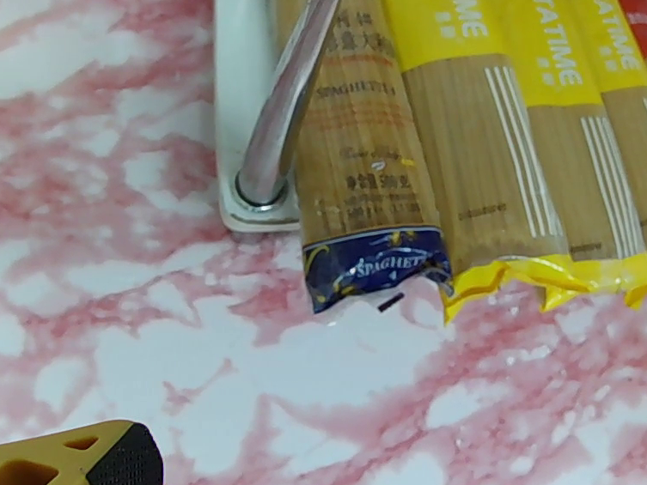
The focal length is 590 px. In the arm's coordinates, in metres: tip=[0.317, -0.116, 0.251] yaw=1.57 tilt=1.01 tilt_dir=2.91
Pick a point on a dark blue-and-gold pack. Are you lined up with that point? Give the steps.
Dark blue-and-gold pack: at (370, 228)
Spot straight below the gripper: (232, 456)
Offset right in the image ~ 0.048 m
Offset up in the image ~ 0.106 m
Image right, in the arm's axes = (cos(yaw), sin(yaw)) = (cos(1.57), sin(1.57)) = (0.001, 1.000)
Image up, in the arm's axes = (-sin(yaw), cos(yaw)) = (-1.000, 0.001)
Move = offset right * image right + offset up * image up = 0.048 * (0.001, 1.000) + 0.106 * (-1.000, 0.001) = (-0.106, 0.048) m
Goal = tip + move = (0.317, -0.116) + (-0.106, 0.048) = (0.211, -0.068) m
Length of the move = sqrt((-0.106)**2 + 0.048**2) = 0.116 m
Lined up (within 0.02 m)? 0.116 >= 0.02, so no
